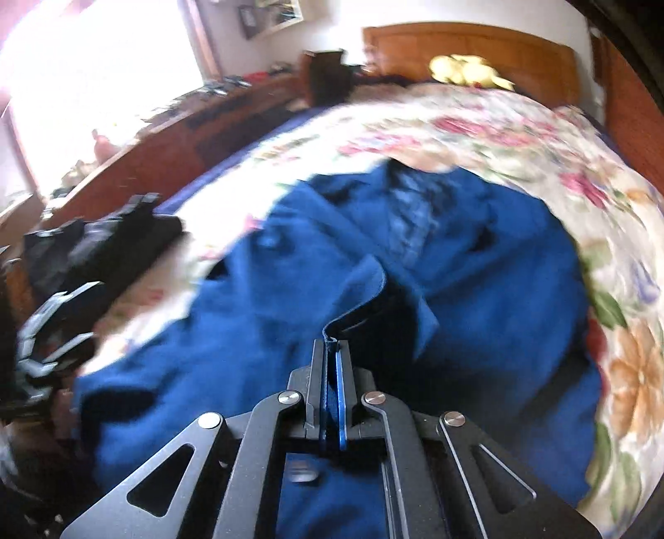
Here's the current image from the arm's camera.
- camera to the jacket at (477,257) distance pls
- 18.9 cm.
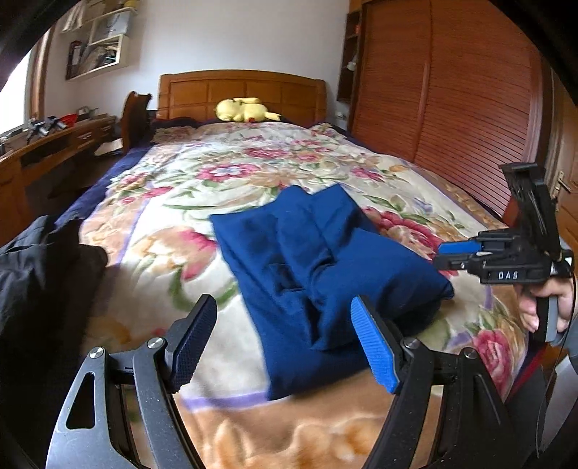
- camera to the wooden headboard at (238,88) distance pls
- 139.1 cm.
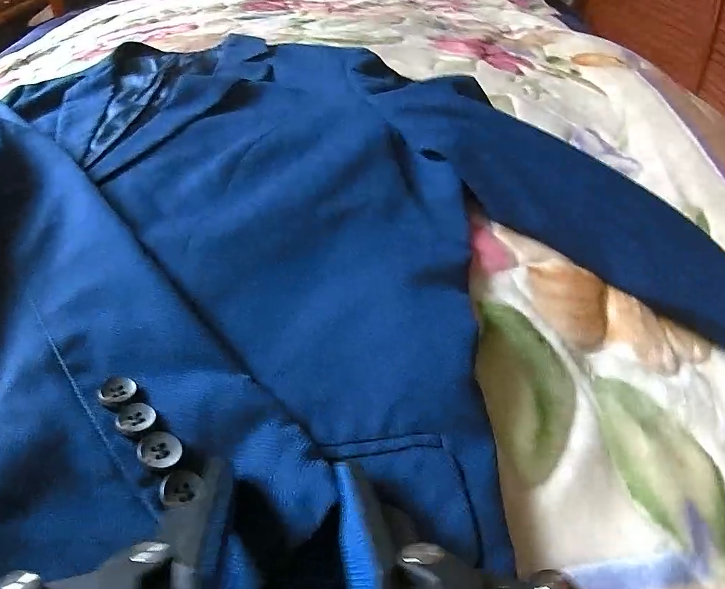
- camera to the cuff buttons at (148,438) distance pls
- 11.1 cm.
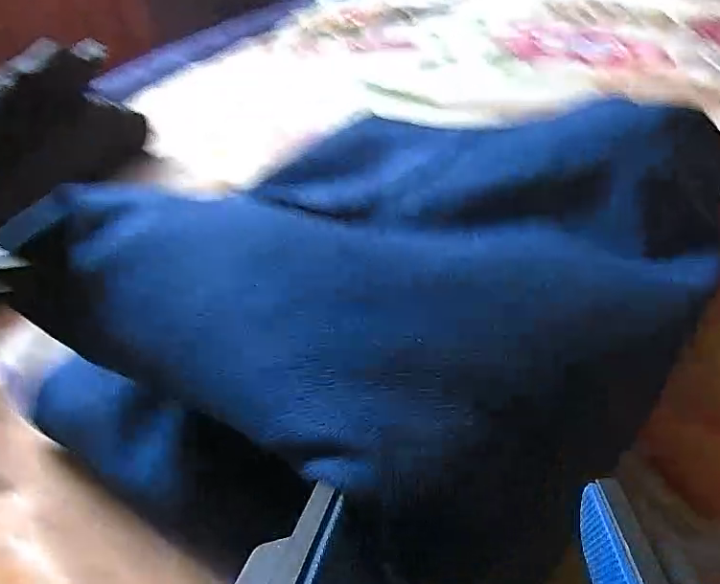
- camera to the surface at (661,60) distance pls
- 47.1 cm.
